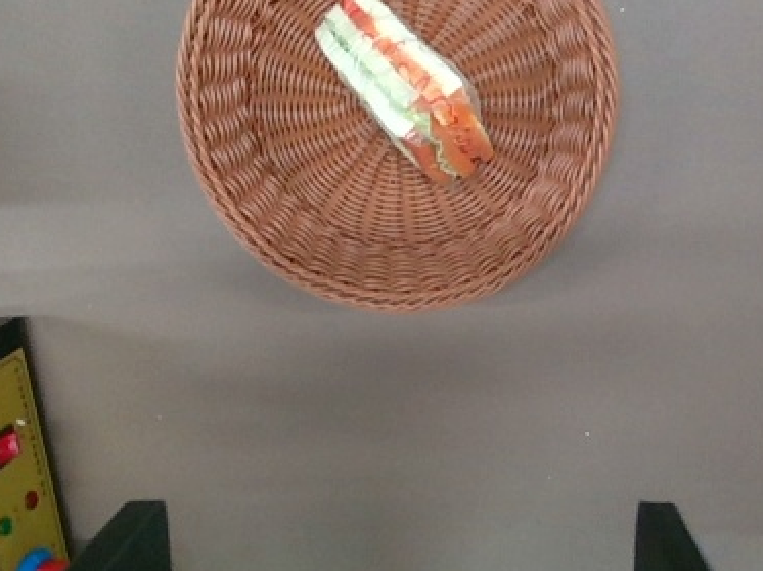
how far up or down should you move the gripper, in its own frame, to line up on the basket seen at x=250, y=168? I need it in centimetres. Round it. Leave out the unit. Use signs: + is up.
5
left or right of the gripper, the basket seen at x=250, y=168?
left
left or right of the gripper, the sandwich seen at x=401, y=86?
left
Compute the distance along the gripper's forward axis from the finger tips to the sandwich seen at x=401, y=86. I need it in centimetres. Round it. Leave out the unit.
32
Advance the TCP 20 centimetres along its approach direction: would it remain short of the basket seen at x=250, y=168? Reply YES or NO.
YES.
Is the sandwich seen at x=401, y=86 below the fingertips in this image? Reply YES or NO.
NO.
